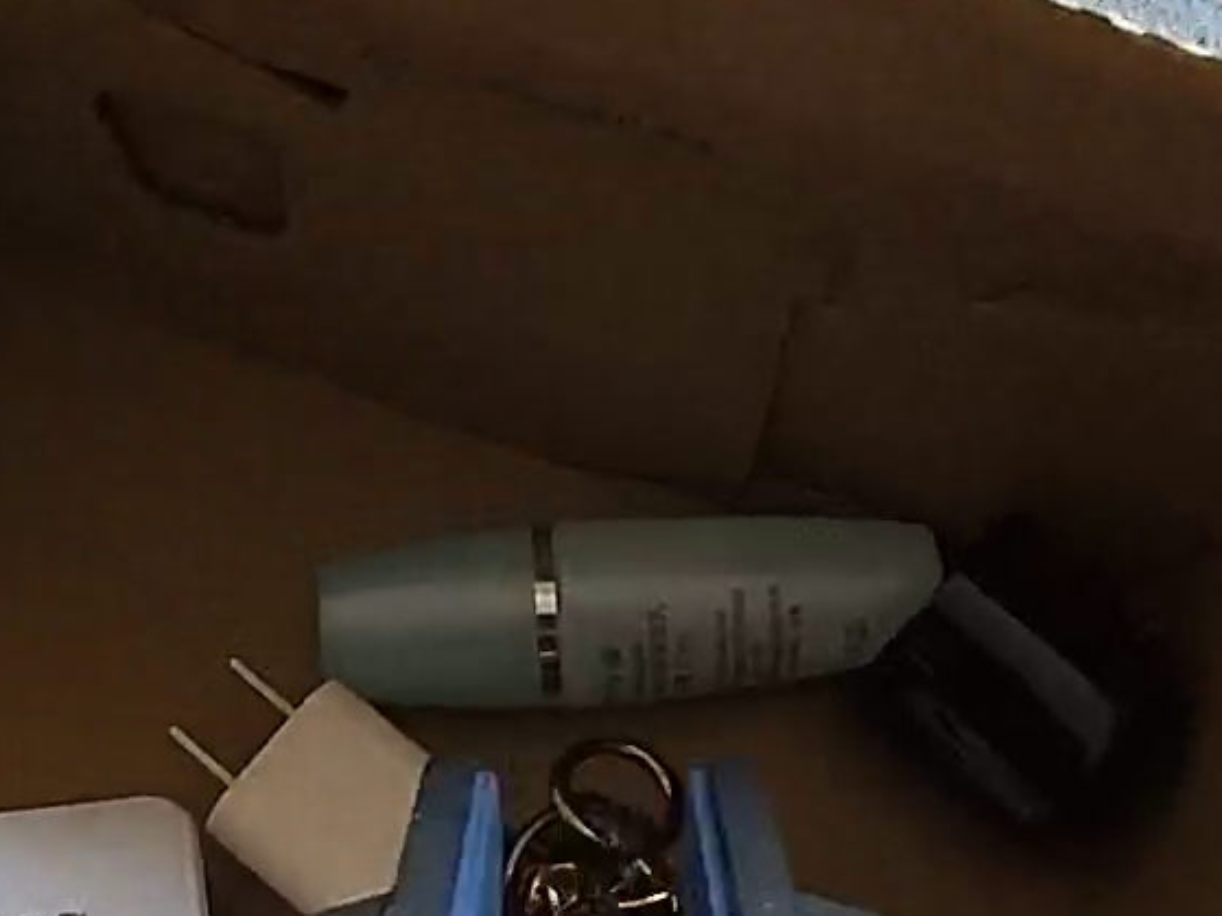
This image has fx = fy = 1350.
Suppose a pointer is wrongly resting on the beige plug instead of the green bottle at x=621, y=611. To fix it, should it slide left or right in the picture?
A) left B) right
B) right
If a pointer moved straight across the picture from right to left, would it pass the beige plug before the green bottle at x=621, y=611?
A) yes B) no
B) no
